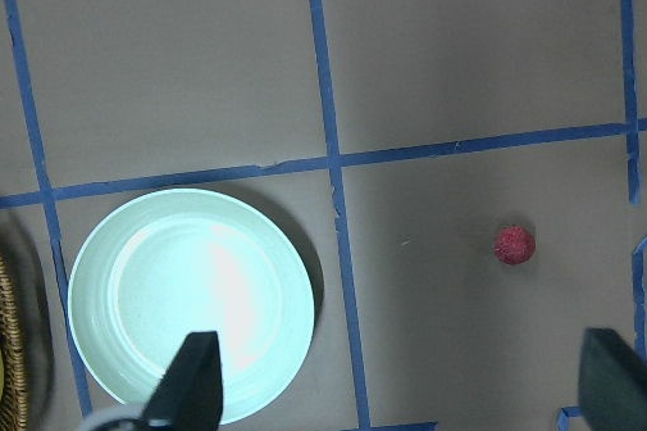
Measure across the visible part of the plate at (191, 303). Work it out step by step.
Real size ≈ 19.8 cm
Opposite edges: (70, 276), (312, 327)
Size in the image = √((312 − 70)² + (327 − 276)²) = 247 px
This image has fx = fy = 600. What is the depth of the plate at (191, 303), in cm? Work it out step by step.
Distance from the camera = focal length × real size / size in the image = 600 × 19.8 / 247 = 48.1 cm
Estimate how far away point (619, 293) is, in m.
0.497
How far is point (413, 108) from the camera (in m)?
0.477
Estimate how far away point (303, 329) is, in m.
0.483
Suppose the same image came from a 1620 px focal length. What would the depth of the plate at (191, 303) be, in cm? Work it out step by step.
Distance from the camera = focal length × real size / size in the image = 1620 × 19.8 / 247 = 129.9 cm
